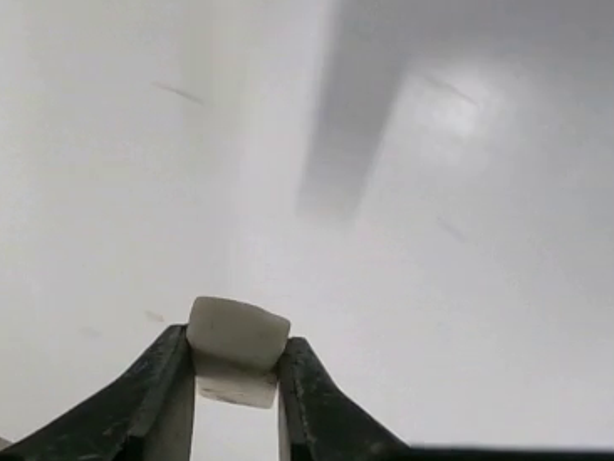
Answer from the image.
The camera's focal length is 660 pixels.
The point at (141, 282) has a depth from the camera of 11.4 inches.
The photo places the point at (123, 56) at a depth of 8.7 inches.
The z-distance from the camera to the point at (343, 67) is 7.9 inches.
